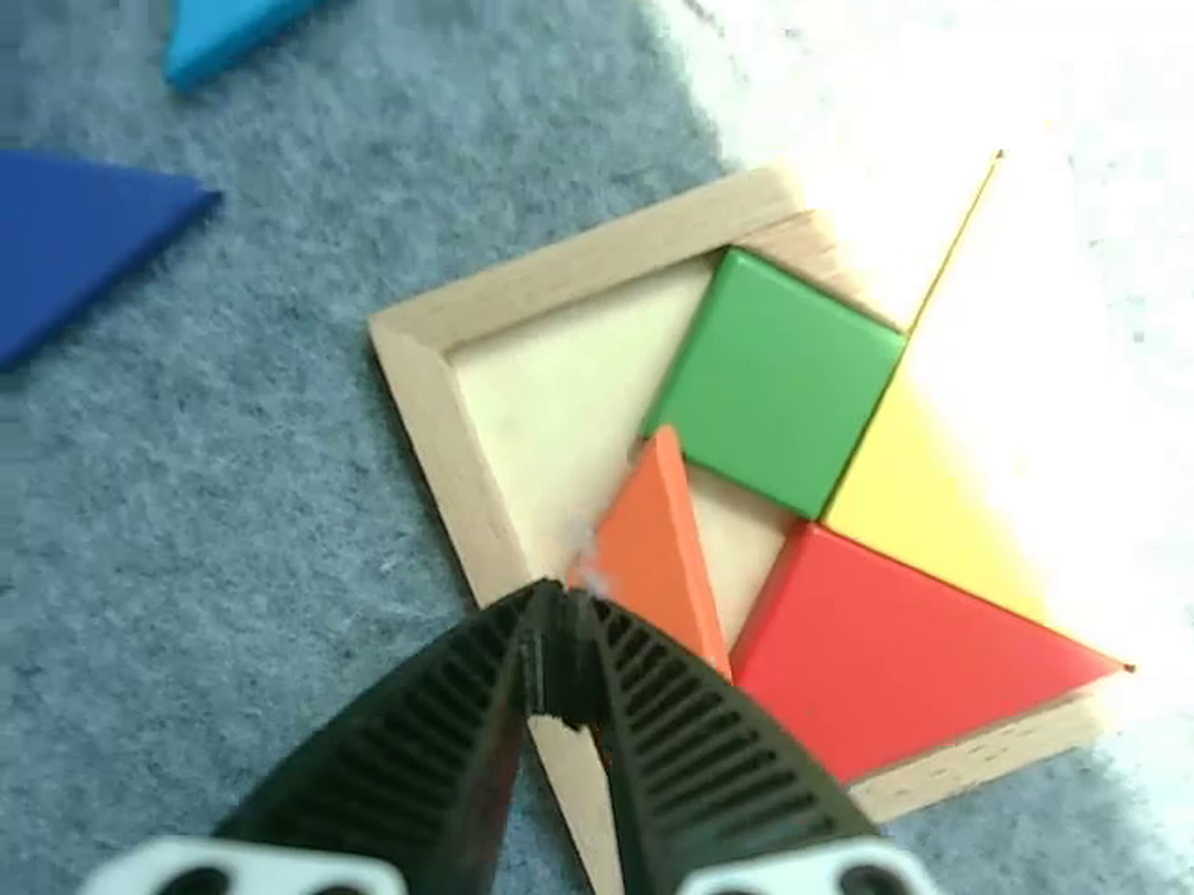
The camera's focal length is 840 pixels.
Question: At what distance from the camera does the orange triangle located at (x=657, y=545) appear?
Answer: About 5.6 in.

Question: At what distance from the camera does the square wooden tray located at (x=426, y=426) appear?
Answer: About 5.7 in.

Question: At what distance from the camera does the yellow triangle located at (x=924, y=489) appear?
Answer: About 5.9 in.

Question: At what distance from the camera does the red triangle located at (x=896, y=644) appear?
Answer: About 6.1 in.

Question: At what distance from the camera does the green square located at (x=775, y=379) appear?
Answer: About 5.7 in.

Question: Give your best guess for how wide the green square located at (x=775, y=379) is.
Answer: About 1.4 in.

